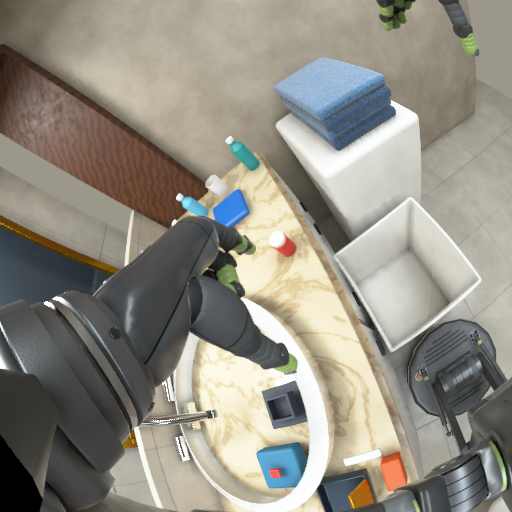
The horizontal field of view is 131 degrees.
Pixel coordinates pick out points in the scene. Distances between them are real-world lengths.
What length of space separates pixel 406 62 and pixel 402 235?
1096 mm

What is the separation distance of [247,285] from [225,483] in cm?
74.2

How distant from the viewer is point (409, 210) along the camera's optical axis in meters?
0.904

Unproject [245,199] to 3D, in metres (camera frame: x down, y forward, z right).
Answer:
(-0.247, 0.960, -0.046)

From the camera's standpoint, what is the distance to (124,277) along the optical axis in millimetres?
77

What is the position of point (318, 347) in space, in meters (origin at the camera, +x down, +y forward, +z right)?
(0.252, 0.567, 0.172)

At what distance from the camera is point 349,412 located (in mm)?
445

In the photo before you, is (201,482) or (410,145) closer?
(201,482)

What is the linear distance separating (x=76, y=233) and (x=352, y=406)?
4.819 feet

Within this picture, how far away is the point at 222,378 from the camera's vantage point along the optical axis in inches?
27.56

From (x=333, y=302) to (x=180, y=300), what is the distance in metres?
0.575

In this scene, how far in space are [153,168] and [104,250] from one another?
58.7 centimetres

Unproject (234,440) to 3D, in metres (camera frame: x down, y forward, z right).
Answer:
(0.624, 0.577, -0.073)

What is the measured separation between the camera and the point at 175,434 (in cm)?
58.8

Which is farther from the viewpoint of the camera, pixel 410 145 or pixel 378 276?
pixel 378 276

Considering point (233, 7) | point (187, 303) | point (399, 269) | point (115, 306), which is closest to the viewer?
point (115, 306)

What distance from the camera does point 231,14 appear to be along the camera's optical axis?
0.521m

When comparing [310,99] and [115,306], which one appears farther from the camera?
[310,99]

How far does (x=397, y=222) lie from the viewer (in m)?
0.946

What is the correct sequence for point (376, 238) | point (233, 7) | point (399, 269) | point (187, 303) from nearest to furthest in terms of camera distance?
point (187, 303)
point (233, 7)
point (376, 238)
point (399, 269)

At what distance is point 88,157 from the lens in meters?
0.762

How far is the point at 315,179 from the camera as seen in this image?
1054mm

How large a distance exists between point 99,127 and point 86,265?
0.689m
